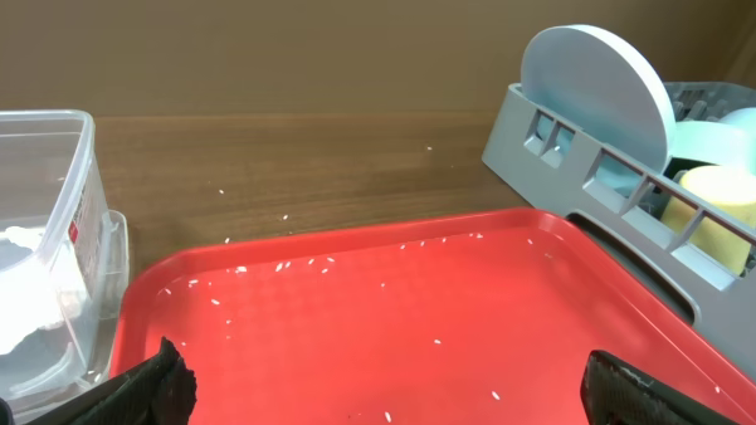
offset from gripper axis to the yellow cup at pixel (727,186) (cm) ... right: 28.1; down: 4.4
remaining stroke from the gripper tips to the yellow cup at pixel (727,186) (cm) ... 24.4
